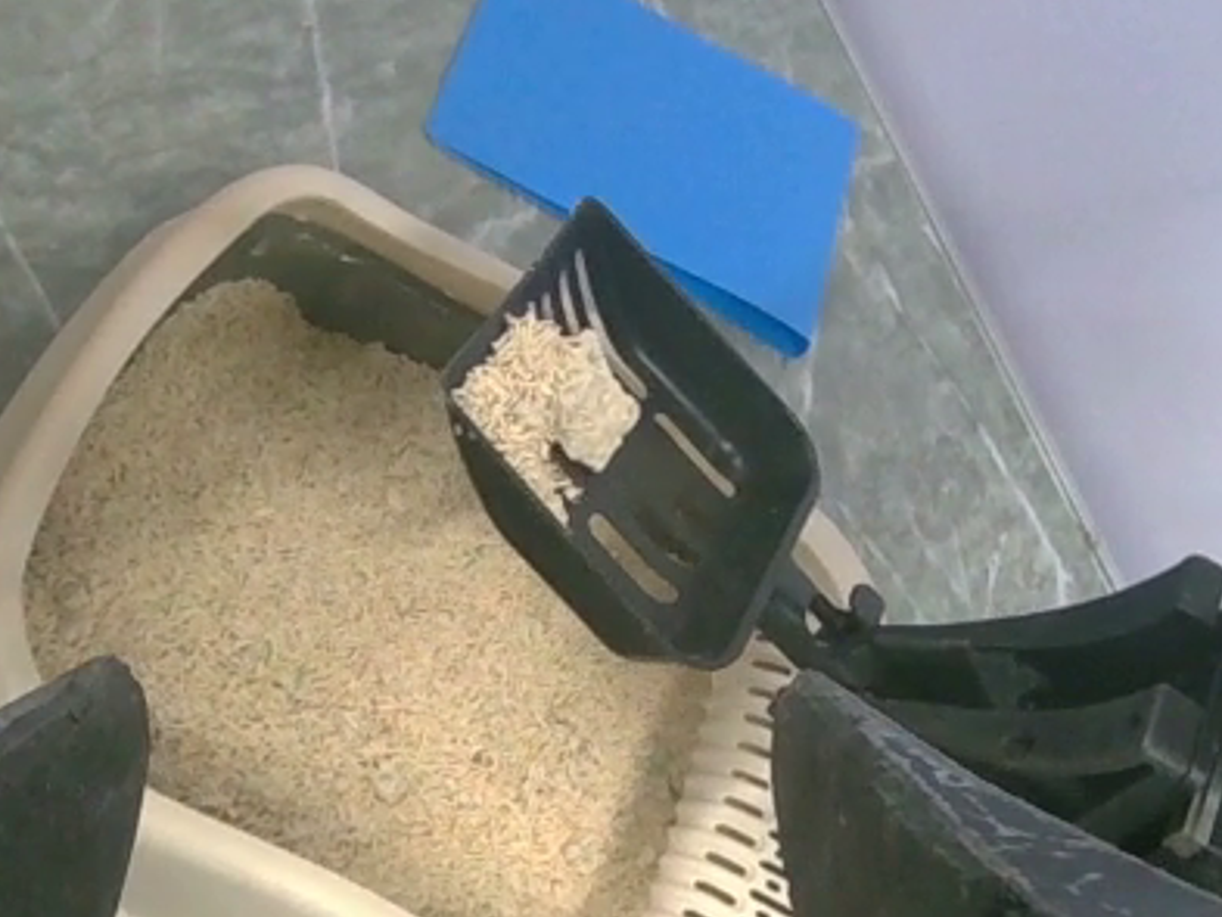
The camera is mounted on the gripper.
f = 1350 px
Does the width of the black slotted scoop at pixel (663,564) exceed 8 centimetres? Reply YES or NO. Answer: YES
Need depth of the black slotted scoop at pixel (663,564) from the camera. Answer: Approximately 39.4 centimetres.
